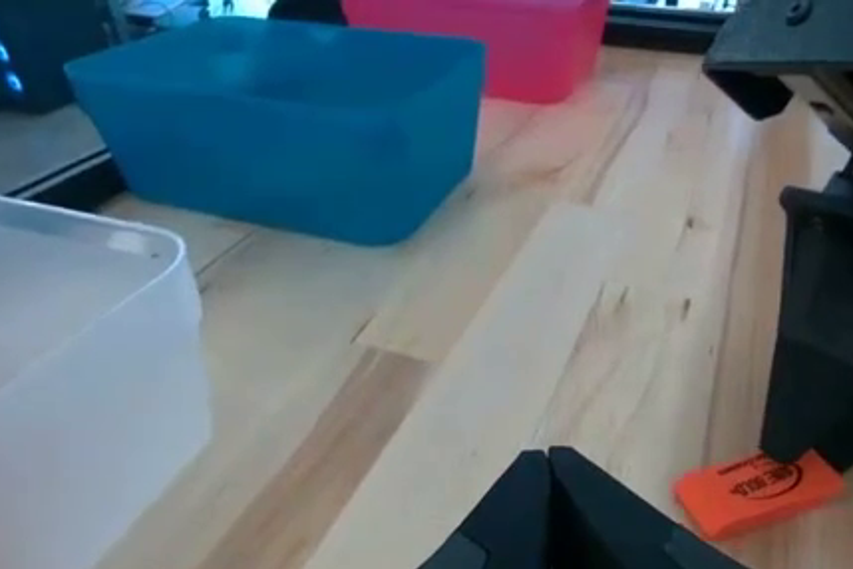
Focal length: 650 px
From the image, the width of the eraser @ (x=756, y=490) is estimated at 2.1 centimeters.
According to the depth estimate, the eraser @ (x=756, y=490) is 19.2 centimeters from the camera.
